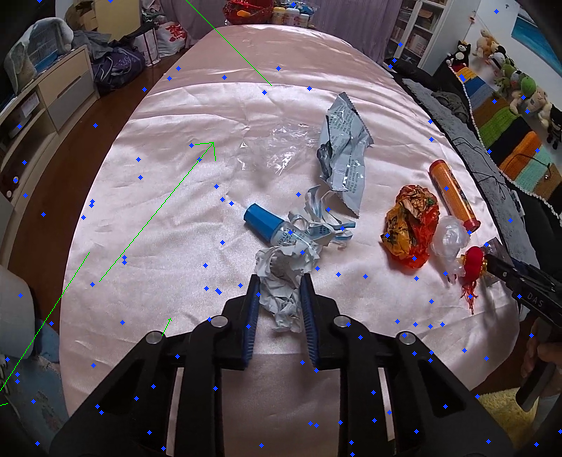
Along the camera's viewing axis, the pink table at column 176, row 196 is 0.158m out.
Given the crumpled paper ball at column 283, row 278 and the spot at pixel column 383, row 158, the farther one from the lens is the spot at pixel column 383, row 158.
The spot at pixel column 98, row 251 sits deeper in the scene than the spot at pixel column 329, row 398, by 0.021m.
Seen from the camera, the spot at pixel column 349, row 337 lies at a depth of 0.067m.
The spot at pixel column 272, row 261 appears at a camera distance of 0.122m.
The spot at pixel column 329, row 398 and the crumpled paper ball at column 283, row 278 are 0.087m apart.
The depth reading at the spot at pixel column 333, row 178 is 0.163m.
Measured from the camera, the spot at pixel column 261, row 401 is 0.099m away.
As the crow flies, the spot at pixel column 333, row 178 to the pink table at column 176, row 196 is 0.126m.
